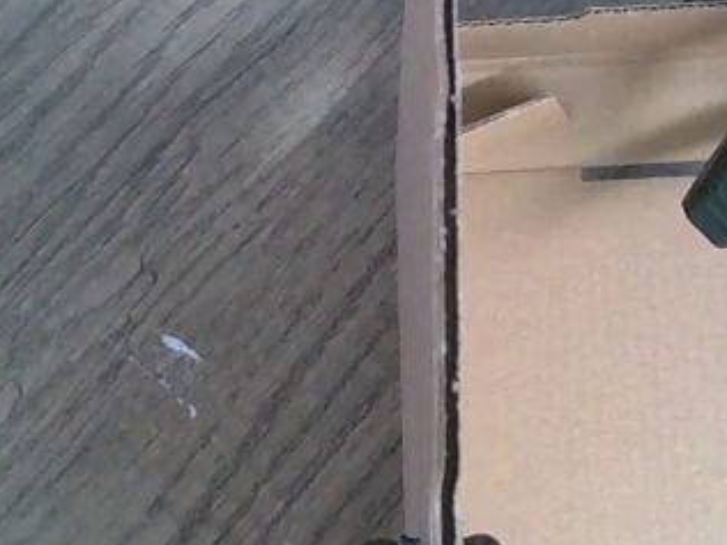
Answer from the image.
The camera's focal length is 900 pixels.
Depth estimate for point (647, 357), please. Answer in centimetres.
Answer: 24.7 cm
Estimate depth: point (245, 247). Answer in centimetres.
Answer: 25.6 cm
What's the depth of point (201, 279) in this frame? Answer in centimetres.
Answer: 25.3 cm
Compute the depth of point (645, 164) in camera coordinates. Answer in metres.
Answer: 0.251 m
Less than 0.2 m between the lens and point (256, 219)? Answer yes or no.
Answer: No
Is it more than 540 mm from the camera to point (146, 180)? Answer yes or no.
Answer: No
